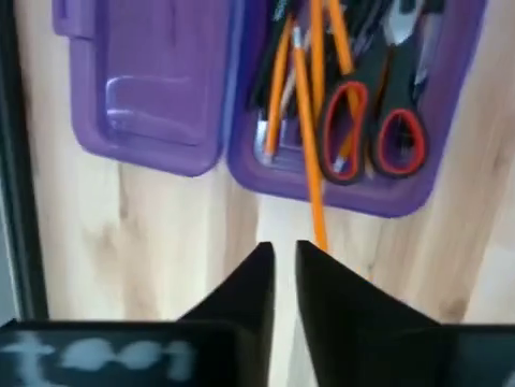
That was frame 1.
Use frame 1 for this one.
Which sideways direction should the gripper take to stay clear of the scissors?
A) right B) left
B
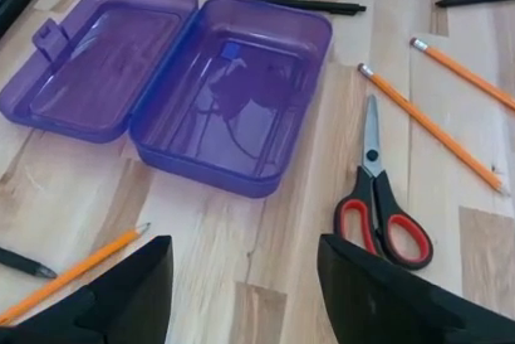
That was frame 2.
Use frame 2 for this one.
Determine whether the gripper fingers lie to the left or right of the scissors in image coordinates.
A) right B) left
B
